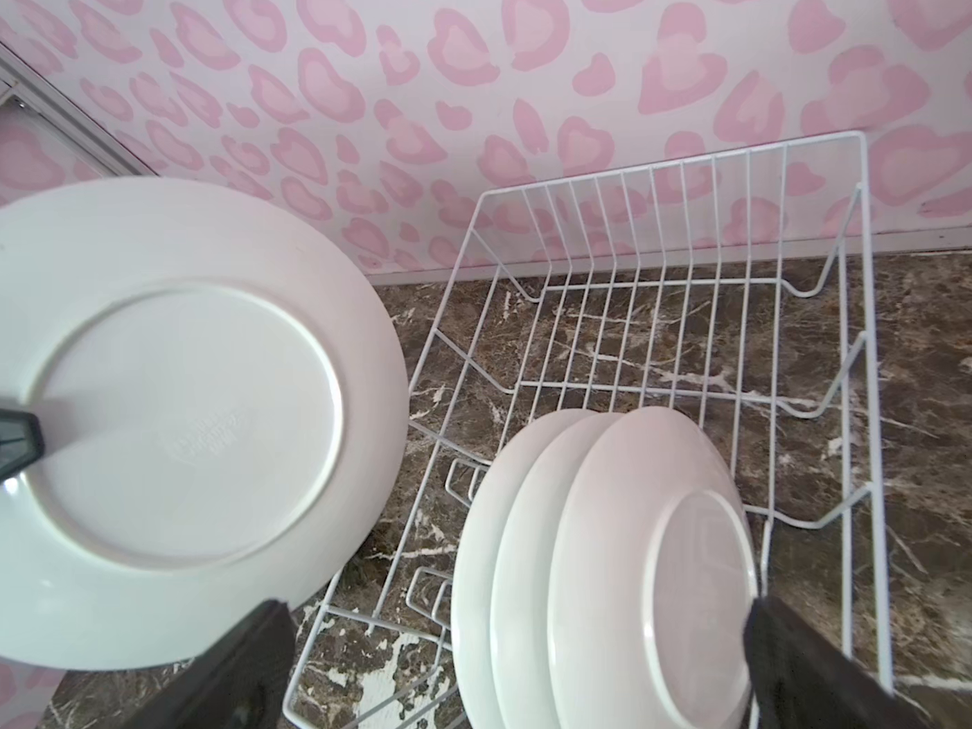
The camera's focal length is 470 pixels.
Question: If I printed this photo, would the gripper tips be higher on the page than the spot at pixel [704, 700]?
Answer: yes

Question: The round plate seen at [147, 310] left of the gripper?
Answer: yes

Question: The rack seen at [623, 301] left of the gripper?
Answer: no

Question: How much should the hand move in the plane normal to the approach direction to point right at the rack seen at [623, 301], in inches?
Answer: right: 4.4 in and down: 3.2 in

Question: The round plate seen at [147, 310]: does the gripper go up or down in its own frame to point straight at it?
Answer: up

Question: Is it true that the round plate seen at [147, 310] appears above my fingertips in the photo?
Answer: yes

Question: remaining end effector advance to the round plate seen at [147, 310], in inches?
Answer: 4.2 in

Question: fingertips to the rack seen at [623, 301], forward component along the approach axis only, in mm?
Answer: 410 mm

